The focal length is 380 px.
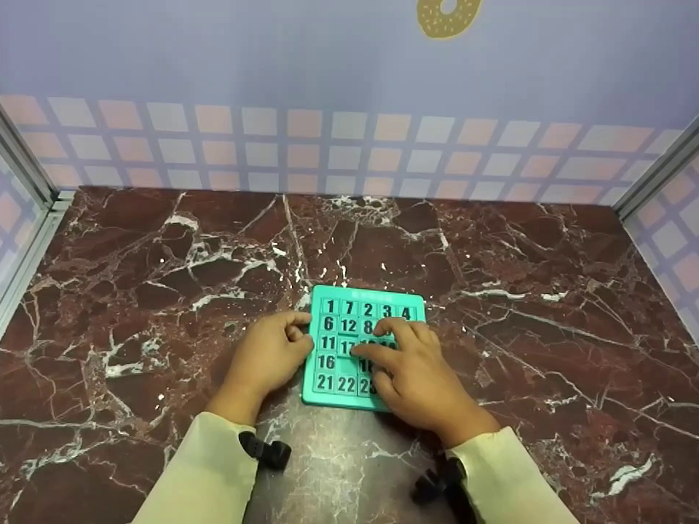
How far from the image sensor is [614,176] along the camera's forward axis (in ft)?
2.713

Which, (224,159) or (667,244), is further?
(667,244)

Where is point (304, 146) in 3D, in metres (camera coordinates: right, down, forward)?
(-0.084, -0.214, 0.706)

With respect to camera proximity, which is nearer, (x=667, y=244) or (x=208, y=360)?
(x=208, y=360)

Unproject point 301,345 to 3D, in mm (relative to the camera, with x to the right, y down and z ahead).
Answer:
(-66, 115, 519)

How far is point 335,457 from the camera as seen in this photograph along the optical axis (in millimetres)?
496

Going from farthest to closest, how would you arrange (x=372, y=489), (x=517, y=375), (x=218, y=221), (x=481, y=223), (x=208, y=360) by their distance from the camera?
(x=481, y=223), (x=218, y=221), (x=517, y=375), (x=208, y=360), (x=372, y=489)

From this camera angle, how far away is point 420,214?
0.785 meters

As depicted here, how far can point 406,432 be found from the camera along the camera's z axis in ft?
1.746

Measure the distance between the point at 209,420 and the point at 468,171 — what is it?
0.650 m

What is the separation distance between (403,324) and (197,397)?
0.305 m

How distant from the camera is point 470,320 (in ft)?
2.142

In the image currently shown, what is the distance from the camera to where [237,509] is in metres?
0.409

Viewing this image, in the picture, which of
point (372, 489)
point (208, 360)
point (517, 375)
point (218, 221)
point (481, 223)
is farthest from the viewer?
point (481, 223)

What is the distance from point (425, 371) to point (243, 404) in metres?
0.232

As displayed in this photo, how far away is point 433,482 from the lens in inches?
17.66

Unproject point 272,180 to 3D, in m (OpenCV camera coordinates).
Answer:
(-0.156, -0.164, 0.760)

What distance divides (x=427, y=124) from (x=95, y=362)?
0.657 metres

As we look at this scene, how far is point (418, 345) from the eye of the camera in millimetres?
519

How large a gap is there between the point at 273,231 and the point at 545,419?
53.2cm

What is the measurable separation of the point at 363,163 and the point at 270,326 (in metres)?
0.389

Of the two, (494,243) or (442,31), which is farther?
(494,243)

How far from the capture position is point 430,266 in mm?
710
